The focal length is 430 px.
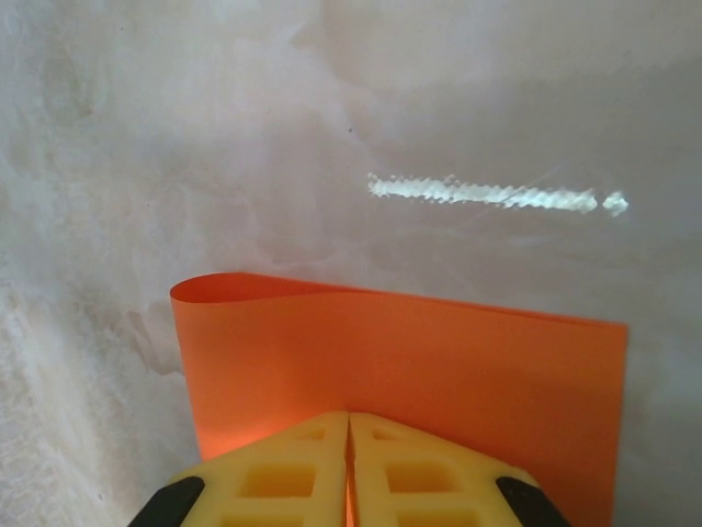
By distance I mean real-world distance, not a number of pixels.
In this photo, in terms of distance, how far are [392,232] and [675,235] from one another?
0.04m

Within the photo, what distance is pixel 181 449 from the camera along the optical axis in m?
0.14

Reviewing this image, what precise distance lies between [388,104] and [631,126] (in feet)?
0.12

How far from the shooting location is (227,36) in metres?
0.09

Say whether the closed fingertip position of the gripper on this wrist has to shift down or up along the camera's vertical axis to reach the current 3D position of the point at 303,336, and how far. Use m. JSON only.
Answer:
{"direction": "up", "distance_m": 0.021}

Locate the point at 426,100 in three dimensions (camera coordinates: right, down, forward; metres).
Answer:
(0.012, -0.027, 0.068)

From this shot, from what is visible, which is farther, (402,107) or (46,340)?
(46,340)

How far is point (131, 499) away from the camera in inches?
7.08

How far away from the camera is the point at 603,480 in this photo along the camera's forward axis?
6.4cm

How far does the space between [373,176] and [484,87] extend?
0.02 meters

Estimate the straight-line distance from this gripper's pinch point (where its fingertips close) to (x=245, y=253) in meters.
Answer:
0.05

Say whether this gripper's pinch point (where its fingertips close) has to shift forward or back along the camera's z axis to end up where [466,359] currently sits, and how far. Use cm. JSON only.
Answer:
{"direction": "back", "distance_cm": 2.1}

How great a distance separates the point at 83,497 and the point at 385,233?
235mm

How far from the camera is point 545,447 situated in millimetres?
68

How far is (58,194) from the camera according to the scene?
0.523 ft

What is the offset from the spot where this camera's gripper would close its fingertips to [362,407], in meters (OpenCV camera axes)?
(0.002, -0.007, -0.005)

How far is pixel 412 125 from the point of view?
7.0cm

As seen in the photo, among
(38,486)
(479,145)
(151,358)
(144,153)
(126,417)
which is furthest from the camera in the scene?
(38,486)

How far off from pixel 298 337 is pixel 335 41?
0.06 meters

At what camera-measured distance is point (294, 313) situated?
91 millimetres

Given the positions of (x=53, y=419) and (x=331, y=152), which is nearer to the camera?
(x=331, y=152)

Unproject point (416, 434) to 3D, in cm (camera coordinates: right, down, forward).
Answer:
(1.2, 3.0, 7.7)

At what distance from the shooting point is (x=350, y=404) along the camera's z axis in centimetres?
8.9

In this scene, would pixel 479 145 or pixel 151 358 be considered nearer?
pixel 479 145

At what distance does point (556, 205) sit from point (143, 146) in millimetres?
107

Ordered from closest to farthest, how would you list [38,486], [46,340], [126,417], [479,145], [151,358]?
1. [479,145]
2. [151,358]
3. [126,417]
4. [46,340]
5. [38,486]

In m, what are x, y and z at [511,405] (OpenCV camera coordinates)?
(0.026, 0.022, 0.069)
